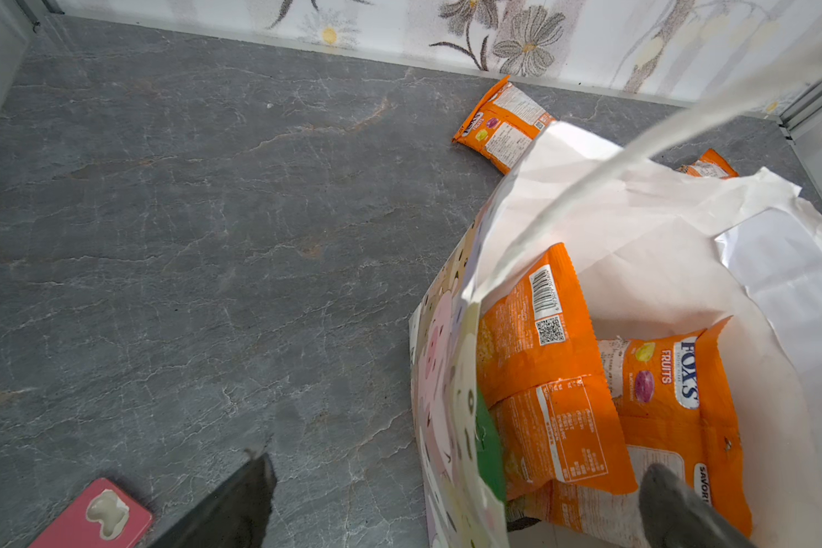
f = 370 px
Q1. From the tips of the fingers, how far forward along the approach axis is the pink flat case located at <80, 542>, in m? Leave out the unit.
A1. 0.083

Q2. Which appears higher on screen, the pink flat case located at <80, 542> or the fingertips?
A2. the fingertips

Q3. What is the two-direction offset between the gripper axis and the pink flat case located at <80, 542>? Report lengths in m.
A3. 0.246 to the left, 0.173 down

